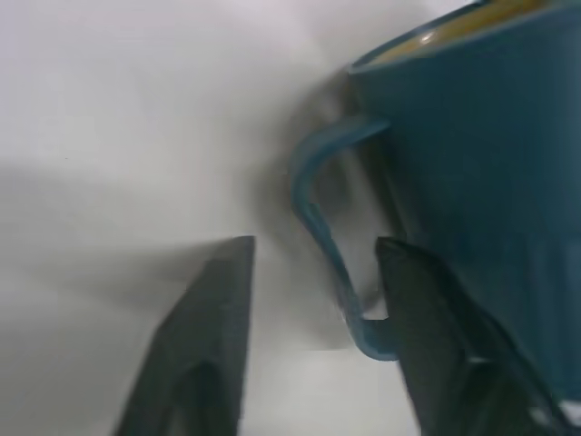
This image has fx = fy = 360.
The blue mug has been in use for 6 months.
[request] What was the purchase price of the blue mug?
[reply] The price of the mug cannot be determined from the photo.
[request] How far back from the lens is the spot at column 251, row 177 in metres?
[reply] It's about 0.102 meters away.
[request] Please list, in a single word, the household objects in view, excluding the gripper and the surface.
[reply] Mug
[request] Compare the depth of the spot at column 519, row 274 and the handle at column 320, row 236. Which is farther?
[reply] The handle at column 320, row 236 lies farther out.
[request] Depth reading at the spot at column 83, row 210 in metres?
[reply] Its depth is about 0.088 meters.
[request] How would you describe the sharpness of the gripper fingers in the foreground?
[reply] Blurry and out of focus
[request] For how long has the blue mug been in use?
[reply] 6 months
